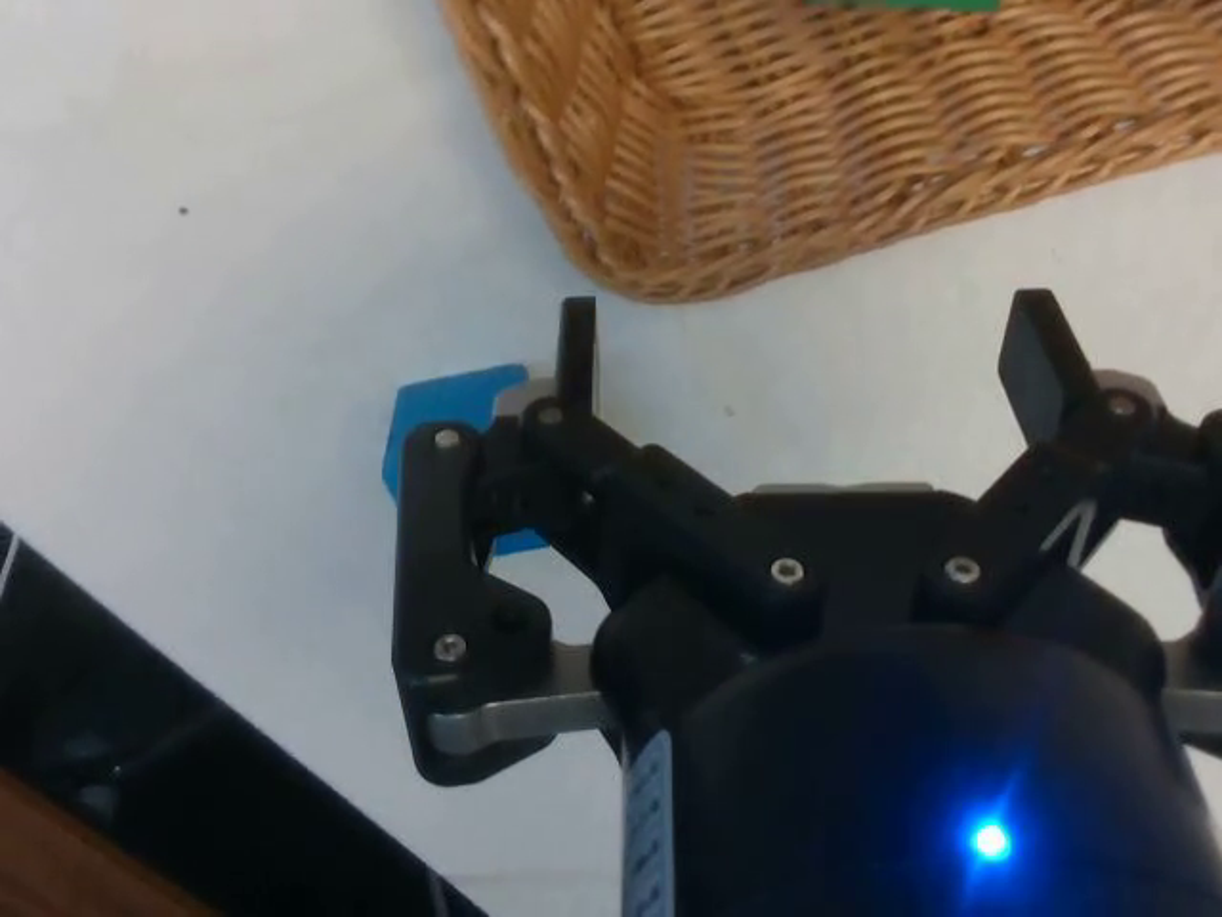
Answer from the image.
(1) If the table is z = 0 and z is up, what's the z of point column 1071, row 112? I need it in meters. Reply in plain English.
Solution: Point column 1071, row 112 is 0.049 metres above the table.
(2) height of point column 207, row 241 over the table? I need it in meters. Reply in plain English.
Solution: Relative to the table, the height of point column 207, row 241 is 0.000 metres.
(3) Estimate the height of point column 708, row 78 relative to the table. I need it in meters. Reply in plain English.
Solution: Point column 708, row 78 is 0.015 metres above the table.
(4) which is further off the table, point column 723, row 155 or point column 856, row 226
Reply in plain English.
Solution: The one that's higher is point column 856, row 226.
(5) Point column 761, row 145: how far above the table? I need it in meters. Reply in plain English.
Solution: Relative to the table, the height of point column 761, row 145 is 0.025 metres.
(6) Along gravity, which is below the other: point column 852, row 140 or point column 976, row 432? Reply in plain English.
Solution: Of point column 852, row 140 and point column 976, row 432, point column 976, row 432 is lower.
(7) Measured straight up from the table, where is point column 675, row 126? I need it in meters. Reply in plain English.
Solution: Measured up from the table, point column 675, row 126 is at 0.017 metres.
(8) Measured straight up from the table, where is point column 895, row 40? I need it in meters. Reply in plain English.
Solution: Relative to the table, the height of point column 895, row 40 is 0.016 metres.
